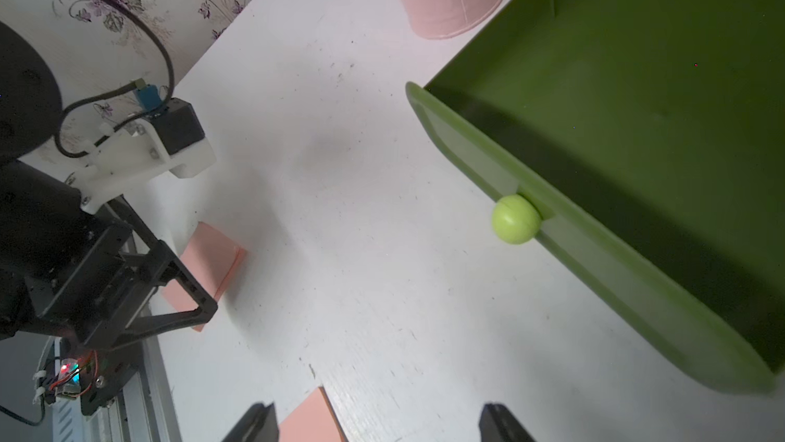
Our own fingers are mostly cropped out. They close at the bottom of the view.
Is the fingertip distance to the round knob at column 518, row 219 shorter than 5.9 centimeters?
No
